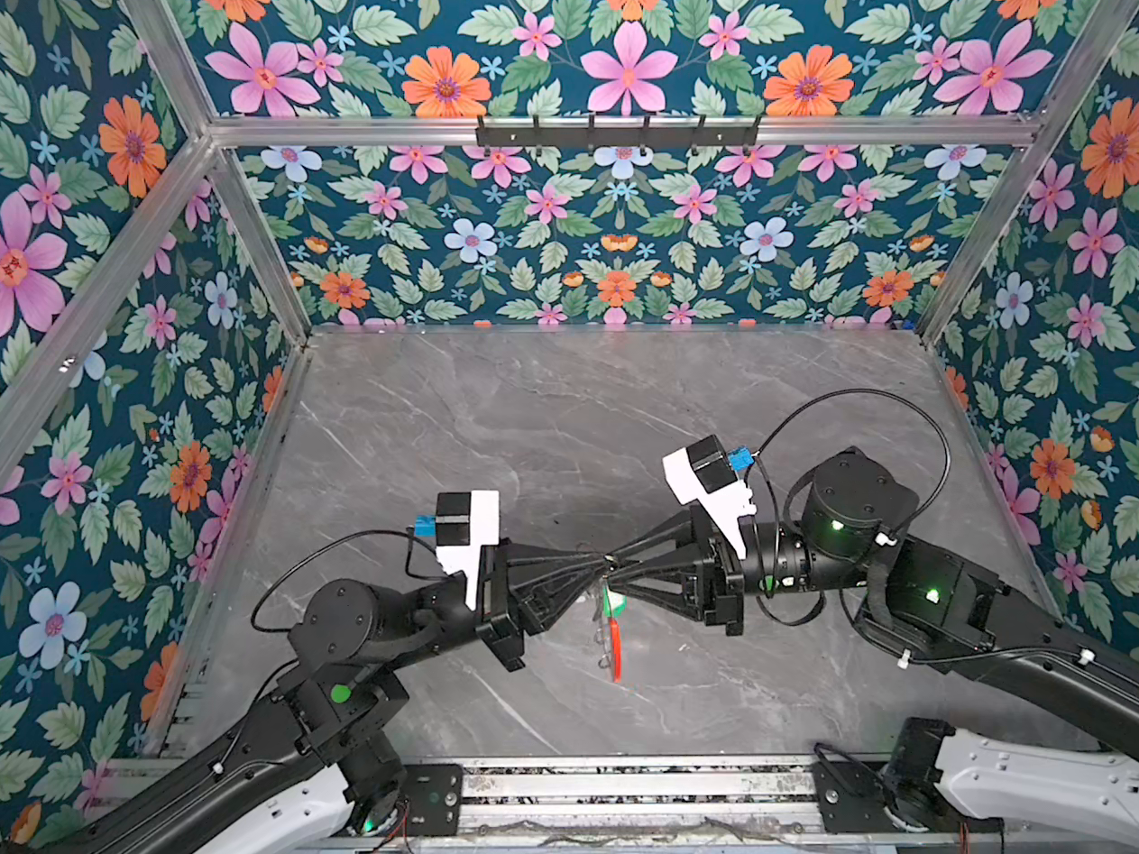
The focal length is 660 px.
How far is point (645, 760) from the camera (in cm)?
78.6
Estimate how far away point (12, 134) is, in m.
0.657
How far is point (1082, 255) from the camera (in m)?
0.901
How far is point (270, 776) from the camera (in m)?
0.487
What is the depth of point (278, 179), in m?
1.029
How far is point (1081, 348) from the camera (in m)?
0.904
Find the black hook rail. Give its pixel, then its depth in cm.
(702, 137), 93.2 cm
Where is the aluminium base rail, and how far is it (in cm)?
(557, 802), 76.9 cm
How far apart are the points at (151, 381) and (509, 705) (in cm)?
63.0
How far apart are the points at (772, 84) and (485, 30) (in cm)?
39.6
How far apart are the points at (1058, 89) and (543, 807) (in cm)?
114.2
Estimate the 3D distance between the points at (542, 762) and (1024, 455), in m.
0.846
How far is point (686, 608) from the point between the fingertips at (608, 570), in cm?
6.9
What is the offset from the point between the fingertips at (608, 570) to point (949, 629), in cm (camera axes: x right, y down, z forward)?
23.6, 2.0, -7.9
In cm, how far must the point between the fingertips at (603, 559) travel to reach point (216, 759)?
31.8
